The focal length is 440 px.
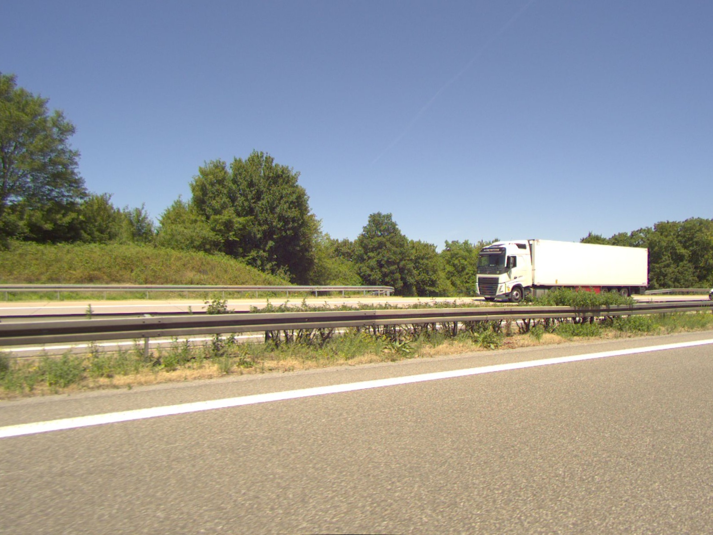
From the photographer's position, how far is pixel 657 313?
14.8 meters

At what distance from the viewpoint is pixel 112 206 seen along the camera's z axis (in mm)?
31877

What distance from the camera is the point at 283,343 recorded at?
7.57m

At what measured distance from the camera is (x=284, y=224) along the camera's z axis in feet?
123

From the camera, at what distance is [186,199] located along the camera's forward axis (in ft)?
162

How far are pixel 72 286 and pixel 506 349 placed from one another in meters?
21.3

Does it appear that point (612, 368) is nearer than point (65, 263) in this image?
Yes

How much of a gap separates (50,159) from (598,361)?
32.8 meters

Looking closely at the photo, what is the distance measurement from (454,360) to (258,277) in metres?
25.9

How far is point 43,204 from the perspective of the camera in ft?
89.2

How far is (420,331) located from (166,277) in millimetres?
23471

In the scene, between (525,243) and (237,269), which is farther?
(237,269)

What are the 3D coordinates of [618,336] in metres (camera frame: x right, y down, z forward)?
(6.36, 1.60, 10.65)

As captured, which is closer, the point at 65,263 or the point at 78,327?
the point at 78,327

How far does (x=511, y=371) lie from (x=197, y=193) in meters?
37.5

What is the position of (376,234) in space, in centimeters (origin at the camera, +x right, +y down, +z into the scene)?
(303, -484, 6792)

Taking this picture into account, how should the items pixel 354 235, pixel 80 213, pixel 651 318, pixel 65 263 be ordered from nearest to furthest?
pixel 651 318 < pixel 65 263 < pixel 80 213 < pixel 354 235

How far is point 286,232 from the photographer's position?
38.1 metres

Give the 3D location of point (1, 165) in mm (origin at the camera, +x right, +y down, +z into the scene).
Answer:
(-21218, -5849, 26178)

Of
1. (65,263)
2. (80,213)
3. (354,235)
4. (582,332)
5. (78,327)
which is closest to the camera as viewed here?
(78,327)

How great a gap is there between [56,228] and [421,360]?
30.0 metres

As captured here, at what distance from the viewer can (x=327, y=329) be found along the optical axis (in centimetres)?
920

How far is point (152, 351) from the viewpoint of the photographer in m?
7.27
